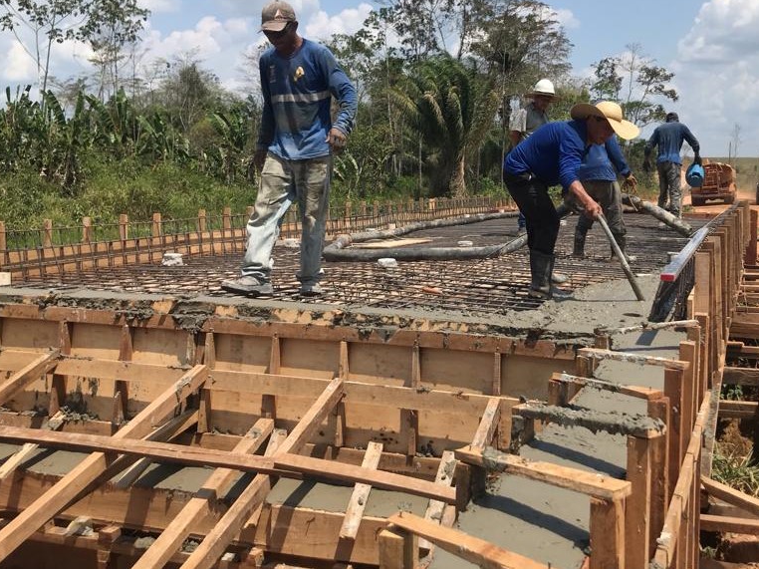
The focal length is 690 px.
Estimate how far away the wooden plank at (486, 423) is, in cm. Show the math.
Endpoints: (499, 397), (477, 450)
Physical size ~ 28.6 cm
Apparent size = sqrt((499 - 477)**2 + (450 - 397)**2) = 57 px
Depth = focal length * physical size / apparent size = 690 * 28.6 / 57 = 346.2 cm
